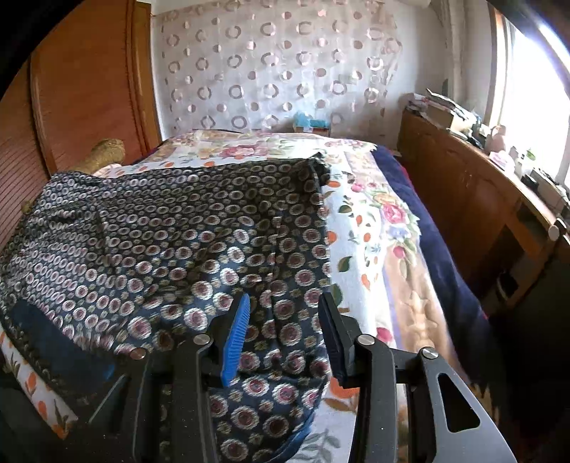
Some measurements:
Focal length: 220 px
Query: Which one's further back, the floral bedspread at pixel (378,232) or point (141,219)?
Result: The floral bedspread at pixel (378,232)
